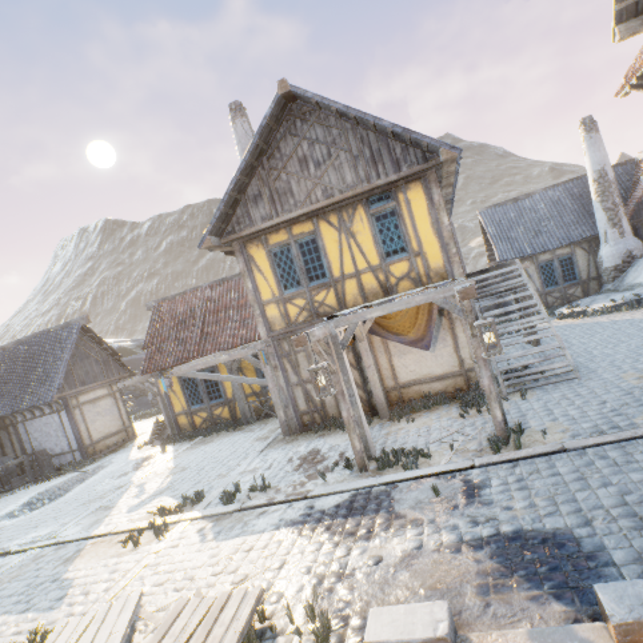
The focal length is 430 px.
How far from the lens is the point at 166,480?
39.4ft

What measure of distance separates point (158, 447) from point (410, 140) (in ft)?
47.1

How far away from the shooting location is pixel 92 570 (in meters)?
7.74

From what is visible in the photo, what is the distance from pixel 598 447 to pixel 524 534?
8.00ft

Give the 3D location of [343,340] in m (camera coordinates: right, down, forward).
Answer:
(0.47, 0.39, 8.73)

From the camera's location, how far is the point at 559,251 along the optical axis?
20.2m

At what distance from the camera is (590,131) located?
1844cm

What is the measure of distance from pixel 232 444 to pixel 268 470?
12.9ft

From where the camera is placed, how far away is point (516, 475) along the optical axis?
6.33 meters

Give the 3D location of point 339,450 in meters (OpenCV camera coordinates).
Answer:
(0.45, 3.05, 10.03)

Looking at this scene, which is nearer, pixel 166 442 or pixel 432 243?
pixel 432 243

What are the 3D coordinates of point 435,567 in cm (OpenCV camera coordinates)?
(135, 289, 486)

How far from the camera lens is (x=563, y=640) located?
3264 millimetres

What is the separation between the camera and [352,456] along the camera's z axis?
932 centimetres

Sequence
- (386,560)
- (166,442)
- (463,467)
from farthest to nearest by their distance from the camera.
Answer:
1. (166,442)
2. (463,467)
3. (386,560)

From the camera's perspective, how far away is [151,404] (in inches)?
1268

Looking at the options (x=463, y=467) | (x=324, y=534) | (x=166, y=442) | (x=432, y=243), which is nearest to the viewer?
(x=324, y=534)

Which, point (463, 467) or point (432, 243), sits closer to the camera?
point (463, 467)

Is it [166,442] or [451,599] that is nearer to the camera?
[451,599]

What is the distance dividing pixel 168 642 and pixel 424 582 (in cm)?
292

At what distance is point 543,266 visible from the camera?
20424 millimetres

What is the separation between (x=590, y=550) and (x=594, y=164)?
760 inches

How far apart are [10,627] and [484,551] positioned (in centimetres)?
721
